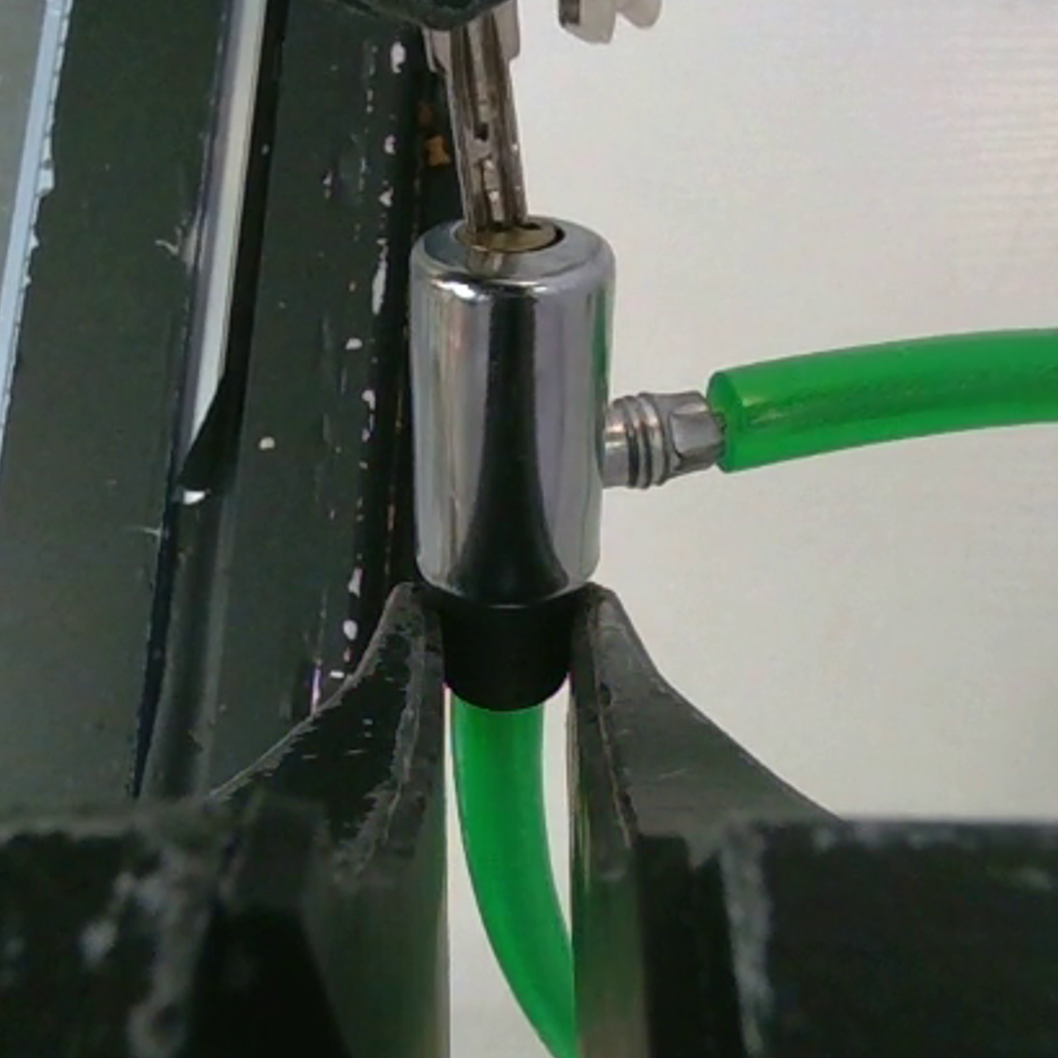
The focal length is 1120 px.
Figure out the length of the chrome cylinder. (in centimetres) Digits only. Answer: 3.9
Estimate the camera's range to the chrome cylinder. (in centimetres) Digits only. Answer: 10.6
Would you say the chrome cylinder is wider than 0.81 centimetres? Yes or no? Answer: Yes
